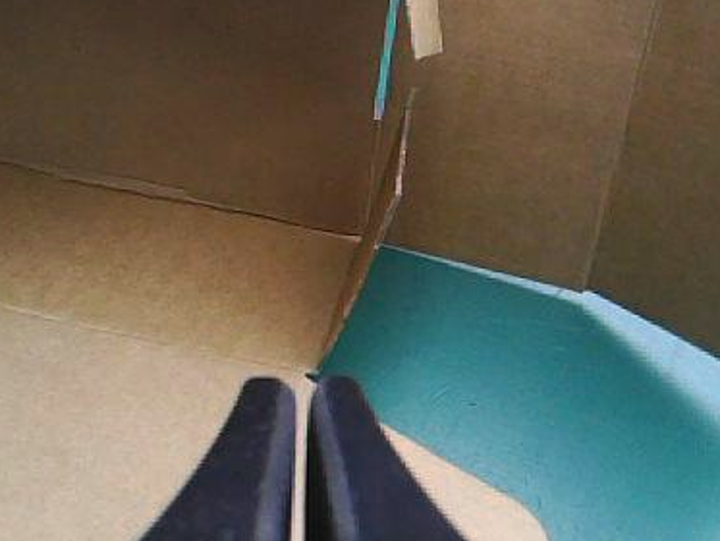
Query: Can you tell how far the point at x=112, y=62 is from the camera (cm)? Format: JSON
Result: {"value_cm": 42}
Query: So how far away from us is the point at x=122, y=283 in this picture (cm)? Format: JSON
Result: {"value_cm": 40}
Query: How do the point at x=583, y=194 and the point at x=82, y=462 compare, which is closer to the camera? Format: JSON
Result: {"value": "point at x=82, y=462"}
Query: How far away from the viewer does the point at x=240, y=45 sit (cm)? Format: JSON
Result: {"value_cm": 40}
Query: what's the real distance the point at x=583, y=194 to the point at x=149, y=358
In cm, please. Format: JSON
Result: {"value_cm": 19}
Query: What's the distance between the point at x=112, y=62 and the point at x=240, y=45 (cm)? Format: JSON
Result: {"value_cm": 6}
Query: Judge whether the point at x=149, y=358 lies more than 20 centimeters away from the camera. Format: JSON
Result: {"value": true}
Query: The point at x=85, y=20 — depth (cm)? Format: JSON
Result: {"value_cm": 41}
